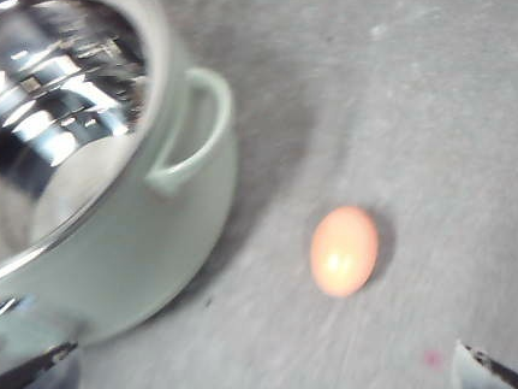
**Question:** Tell me the along-axis distance from the gripper's tips to the egg. Round it.
**Answer:** 20 cm

**Question:** Quick one: lateral offset from the jaws to the egg? Round it.
**Answer:** right by 4 cm

